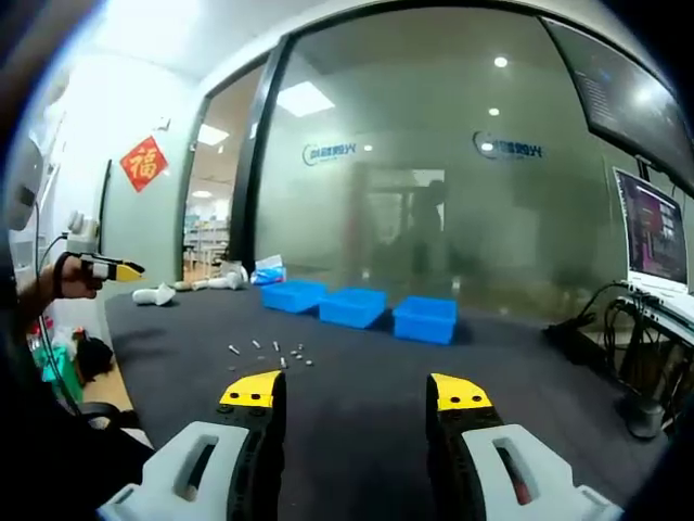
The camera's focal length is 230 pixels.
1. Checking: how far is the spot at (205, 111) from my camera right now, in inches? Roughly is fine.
Roughly 52 in
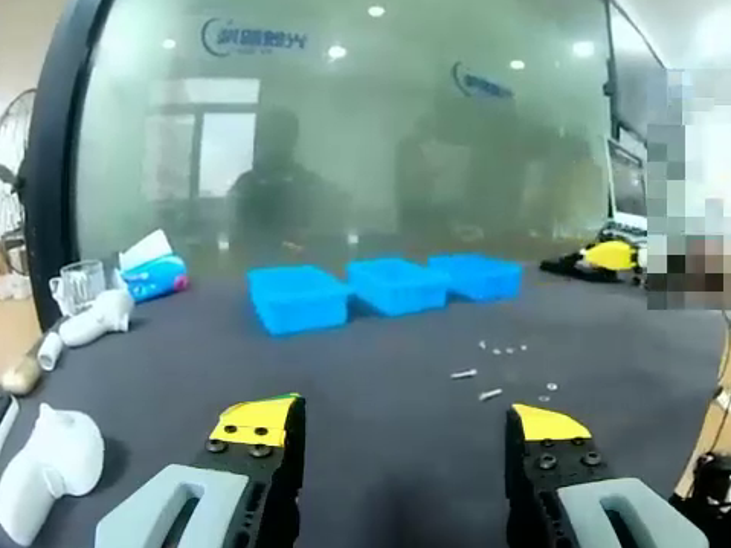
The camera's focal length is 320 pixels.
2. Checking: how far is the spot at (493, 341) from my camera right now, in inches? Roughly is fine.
Roughly 15 in
